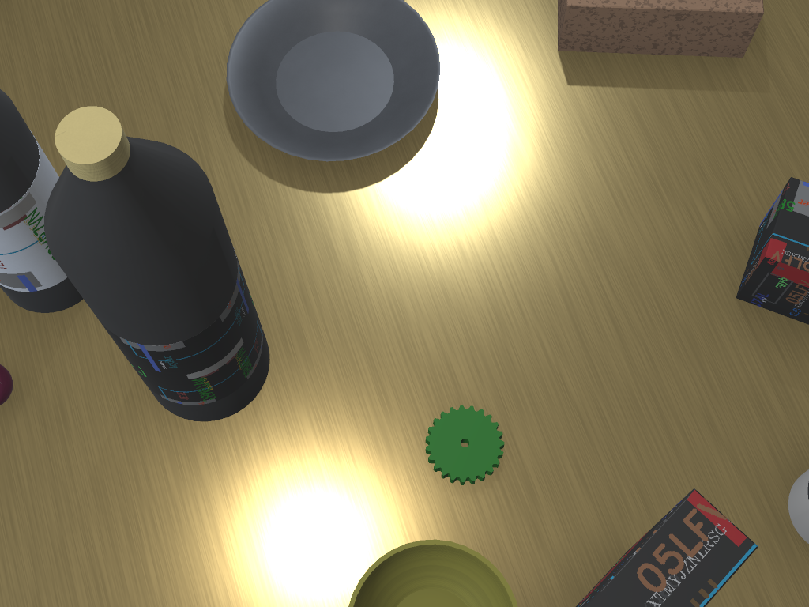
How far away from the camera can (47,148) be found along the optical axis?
33.47 inches

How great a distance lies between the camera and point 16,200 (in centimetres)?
66.3

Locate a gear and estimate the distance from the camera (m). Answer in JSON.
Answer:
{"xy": [461, 457], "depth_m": 0.747}

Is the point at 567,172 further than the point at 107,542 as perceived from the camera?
Yes

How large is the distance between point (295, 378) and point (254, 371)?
0.045 m

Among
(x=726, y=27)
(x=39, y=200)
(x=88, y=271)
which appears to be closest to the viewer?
(x=88, y=271)

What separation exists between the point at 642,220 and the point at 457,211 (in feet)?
0.454

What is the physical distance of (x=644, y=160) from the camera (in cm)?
84.3

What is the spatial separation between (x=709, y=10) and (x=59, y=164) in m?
0.504

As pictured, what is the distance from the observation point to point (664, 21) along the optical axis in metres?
0.838

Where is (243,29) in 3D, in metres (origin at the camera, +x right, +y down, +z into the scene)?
(-0.125, -0.214, 0.863)

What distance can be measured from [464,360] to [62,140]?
14.43 inches

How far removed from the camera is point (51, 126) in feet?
2.814

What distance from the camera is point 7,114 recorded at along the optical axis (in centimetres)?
63.5

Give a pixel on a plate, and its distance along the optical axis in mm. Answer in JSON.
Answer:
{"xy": [333, 75], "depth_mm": 868}

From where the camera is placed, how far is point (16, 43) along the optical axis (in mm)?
887

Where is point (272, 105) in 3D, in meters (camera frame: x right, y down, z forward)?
(-0.102, -0.153, 0.854)

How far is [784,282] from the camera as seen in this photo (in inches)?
29.59
